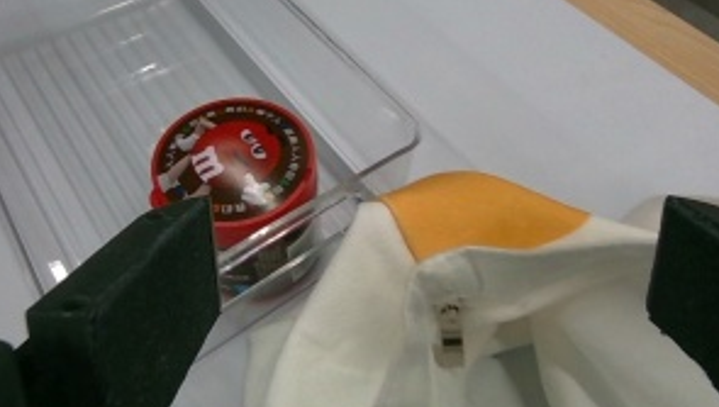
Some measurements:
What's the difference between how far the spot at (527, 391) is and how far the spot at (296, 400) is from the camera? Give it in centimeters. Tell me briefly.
Just about 6.8cm.
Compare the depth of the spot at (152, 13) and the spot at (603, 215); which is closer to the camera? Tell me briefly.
The closer one is the spot at (603, 215).
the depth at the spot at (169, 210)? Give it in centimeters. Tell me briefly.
It's 8.8cm away.
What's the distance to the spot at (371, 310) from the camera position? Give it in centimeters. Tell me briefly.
It's roughly 18.6cm from the lens.
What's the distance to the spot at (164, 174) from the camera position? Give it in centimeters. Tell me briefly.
Estimated at 21.0cm.
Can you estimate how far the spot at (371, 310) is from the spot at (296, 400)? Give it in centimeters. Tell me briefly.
It's about 3.8cm.
